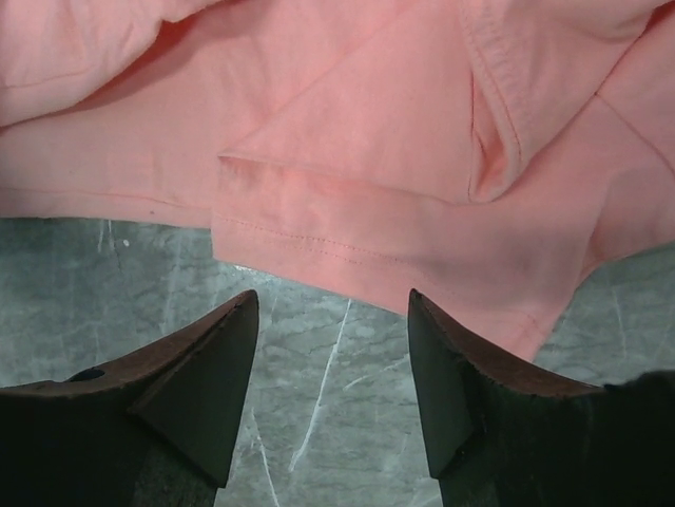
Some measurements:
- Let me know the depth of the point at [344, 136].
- Roughly 19.2 cm.
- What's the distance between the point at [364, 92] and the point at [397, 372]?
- My estimate is 14.2 cm.
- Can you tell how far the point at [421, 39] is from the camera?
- I'd estimate 17.4 cm.
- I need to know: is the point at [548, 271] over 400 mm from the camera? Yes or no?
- no
